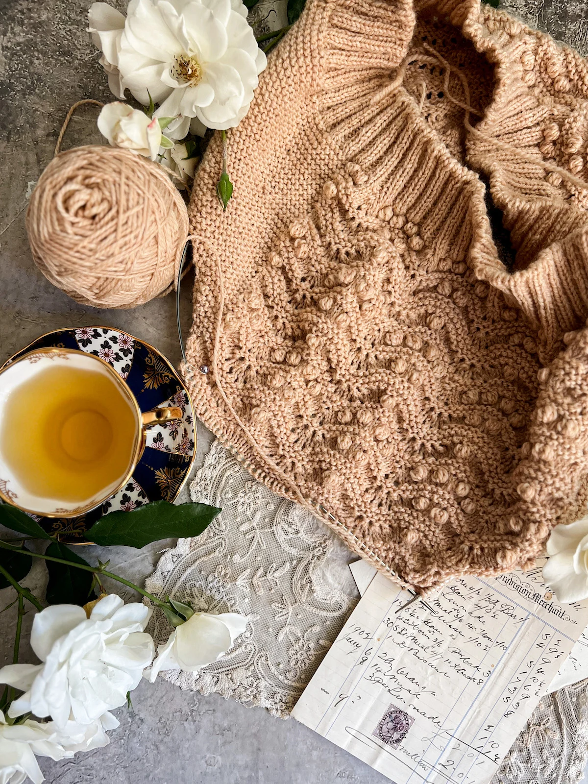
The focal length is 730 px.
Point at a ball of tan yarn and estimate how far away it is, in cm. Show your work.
Position in the image: (107, 226)
Opposite edges: (53, 159), (161, 293)
Size in the image = √((161 − 53)² + (293 − 159)²) = 172 px
True size ≈ 9.7 cm
Depth = focal length × true size ÷ size in the image = 730 × 9.7 ÷ 172 = 41.2 cm
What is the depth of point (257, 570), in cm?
49.4
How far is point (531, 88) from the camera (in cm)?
48.7
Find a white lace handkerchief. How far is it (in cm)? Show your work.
Position in the image: (258, 587)
Opposite edges: (216, 441), (284, 714)
Size in the image = √((284 − 216)² + (714 − 441)²) = 281 px
True size ≈ 19.0 cm
Depth = focal length × true size ÷ size in the image = 730 × 19.0 ÷ 281 = 49.4 cm
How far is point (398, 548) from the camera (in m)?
0.477
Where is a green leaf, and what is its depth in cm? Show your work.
Position in the image: (151, 525)
Opposite edges: (85, 534), (217, 513)
Size in the image = √((217 − 85)² + (534 − 513)²) = 134 px
True size ≈ 8.3 cm
Depth = focal length × true size ÷ size in the image = 730 × 8.3 ÷ 134 = 45.2 cm
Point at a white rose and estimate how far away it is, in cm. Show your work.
Position in the image: (198, 642)
Opposite edges: (145, 673), (244, 617)
Size in the image = √((244 − 145)² + (673 − 617)²) = 114 px
True size ≈ 7.0 cm
Depth = focal length × true size ÷ size in the image = 730 × 7.0 ÷ 114 = 44.8 cm
